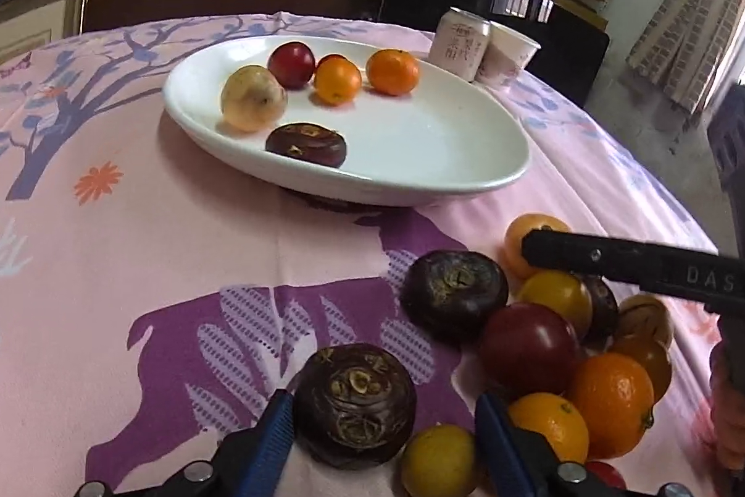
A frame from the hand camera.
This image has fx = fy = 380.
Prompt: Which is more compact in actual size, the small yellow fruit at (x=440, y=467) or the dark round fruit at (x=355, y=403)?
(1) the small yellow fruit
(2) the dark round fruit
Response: 1

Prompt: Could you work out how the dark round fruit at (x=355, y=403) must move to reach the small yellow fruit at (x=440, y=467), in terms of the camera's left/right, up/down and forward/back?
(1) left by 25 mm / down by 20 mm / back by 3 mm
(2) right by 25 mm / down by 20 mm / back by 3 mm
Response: 2

